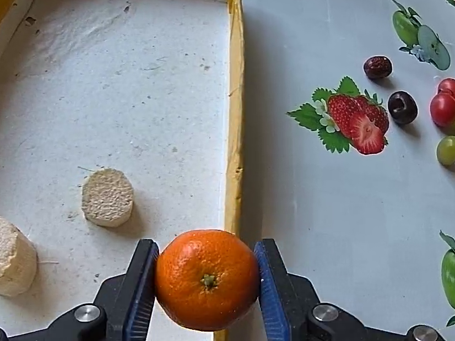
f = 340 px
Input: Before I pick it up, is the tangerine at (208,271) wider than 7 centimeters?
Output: no
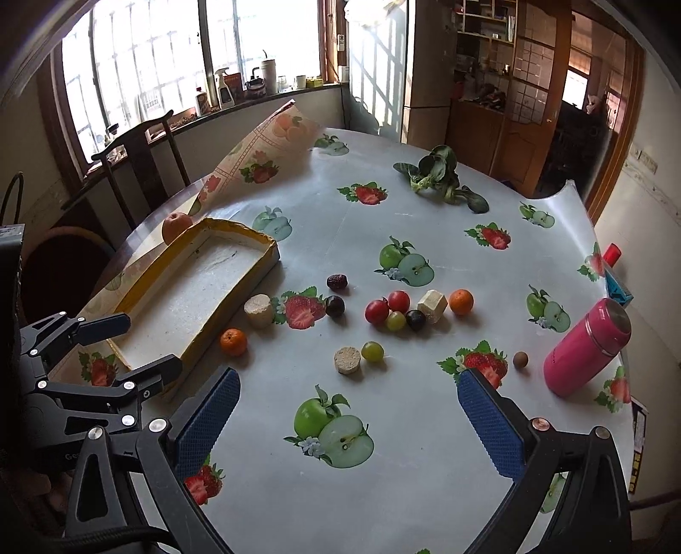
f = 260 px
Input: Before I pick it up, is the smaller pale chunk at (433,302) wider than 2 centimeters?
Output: yes
